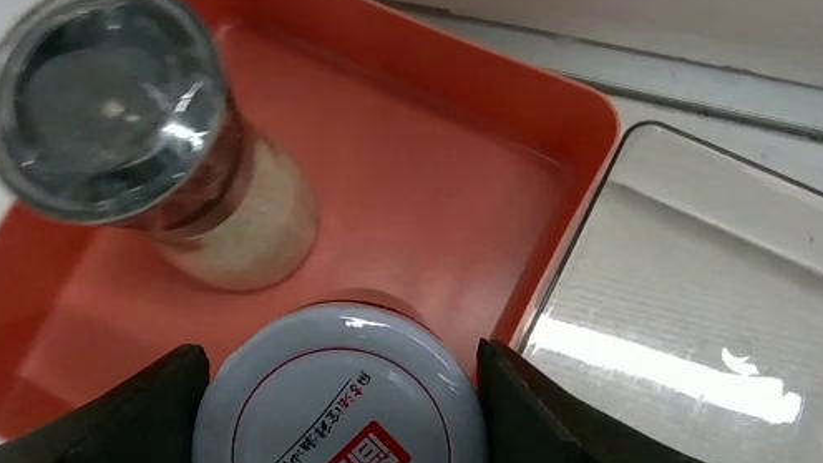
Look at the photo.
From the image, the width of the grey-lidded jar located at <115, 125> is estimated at 51 millimetres.
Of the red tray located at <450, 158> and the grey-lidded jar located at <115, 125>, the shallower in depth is the grey-lidded jar.
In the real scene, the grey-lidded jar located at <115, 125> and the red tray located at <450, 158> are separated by 155 millimetres, point to point.
